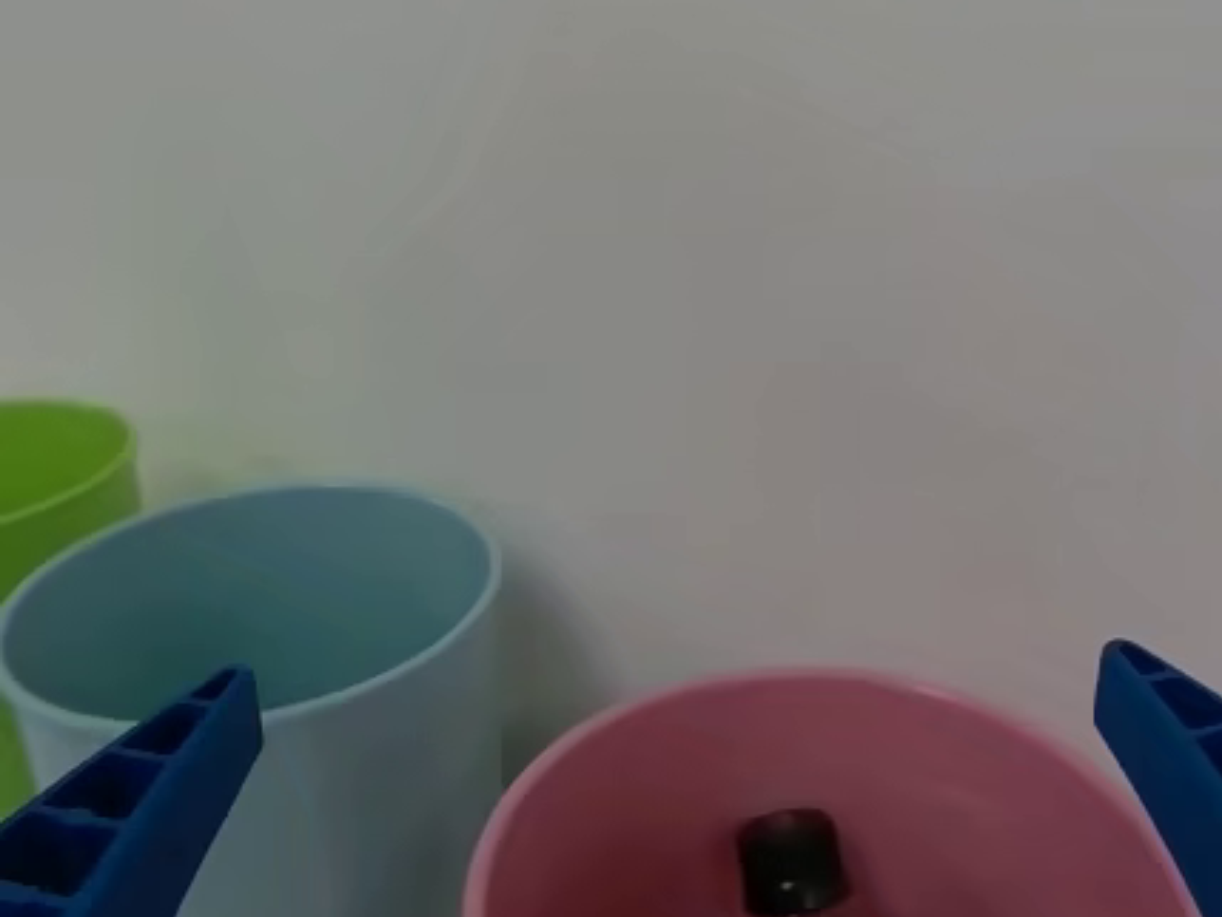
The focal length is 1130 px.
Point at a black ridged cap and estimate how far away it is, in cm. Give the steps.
Pixel: (781, 864)
Edge pixels: (742, 871), (841, 854)
Size in pixels = √((841 - 742)² + (871 - 854)²) = 100 px
Physical size ≈ 2.9 cm
Depth = focal length × physical size / size in pixels = 1130 × 2.9 / 100 = 32.8 cm
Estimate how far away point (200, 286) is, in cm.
51.3
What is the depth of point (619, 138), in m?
0.36
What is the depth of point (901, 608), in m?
0.35
